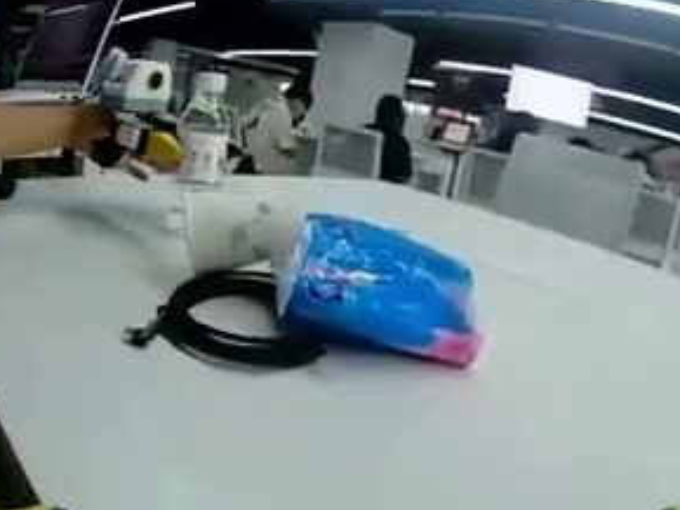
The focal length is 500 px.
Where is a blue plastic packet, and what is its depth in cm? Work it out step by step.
Position in the image: (358, 280)
Edges: (282, 268), (471, 304)
Size in pixels = sqrt((471 - 282)**2 + (304 - 268)**2) = 192 px
True size ~ 13.2 cm
Depth = focal length * true size / size in pixels = 500 * 13.2 / 192 = 34.4 cm
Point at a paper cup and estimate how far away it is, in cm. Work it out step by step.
Position in the image: (238, 229)
Edges: (242, 194), (246, 264)
Size in pixels = sqrt((246 - 242)**2 + (264 - 194)**2) = 70 px
True size ~ 5.6 cm
Depth = focal length * true size / size in pixels = 500 * 5.6 / 70 = 40.0 cm
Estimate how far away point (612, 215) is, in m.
1.378
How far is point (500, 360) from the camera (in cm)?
36.4
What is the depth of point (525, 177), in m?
1.574
